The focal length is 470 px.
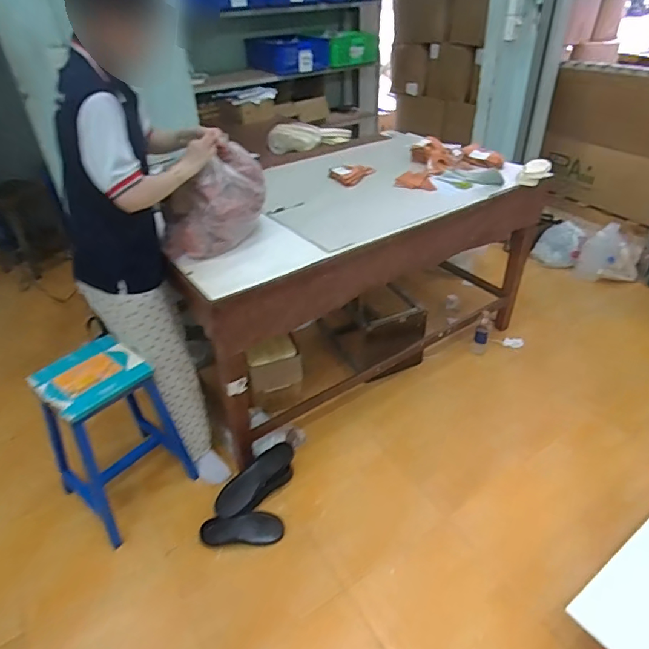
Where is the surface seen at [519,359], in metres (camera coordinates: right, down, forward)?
(0.873, 0.156, 2.090)

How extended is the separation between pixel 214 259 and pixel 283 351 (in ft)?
1.634

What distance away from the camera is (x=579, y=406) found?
6.036 feet

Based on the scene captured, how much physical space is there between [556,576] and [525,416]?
639mm

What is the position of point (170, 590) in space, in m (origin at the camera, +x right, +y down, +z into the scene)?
(-0.433, 0.748, 1.315)

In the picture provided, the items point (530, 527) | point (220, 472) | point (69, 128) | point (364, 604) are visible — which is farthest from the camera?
point (220, 472)

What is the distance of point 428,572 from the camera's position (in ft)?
4.327

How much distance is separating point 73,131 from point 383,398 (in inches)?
52.90

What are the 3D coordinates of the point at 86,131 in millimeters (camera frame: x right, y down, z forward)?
(-558, -455, 1099)

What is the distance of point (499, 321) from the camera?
2.162 m

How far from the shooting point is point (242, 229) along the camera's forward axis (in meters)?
1.383

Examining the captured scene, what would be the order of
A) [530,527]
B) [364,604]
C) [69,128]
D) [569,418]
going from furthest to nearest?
[569,418]
[530,527]
[364,604]
[69,128]

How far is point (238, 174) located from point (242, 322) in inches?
17.20

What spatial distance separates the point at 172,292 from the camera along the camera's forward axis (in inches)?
61.99

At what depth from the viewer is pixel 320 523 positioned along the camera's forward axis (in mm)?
1469

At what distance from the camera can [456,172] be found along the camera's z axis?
1.770 meters

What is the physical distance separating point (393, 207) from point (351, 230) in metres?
0.231

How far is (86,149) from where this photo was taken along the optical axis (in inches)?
44.12

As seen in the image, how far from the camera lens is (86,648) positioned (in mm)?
1198

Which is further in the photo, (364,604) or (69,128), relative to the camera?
(364,604)

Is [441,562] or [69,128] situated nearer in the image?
[69,128]

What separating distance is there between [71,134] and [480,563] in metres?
1.574

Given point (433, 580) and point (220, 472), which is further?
point (220, 472)
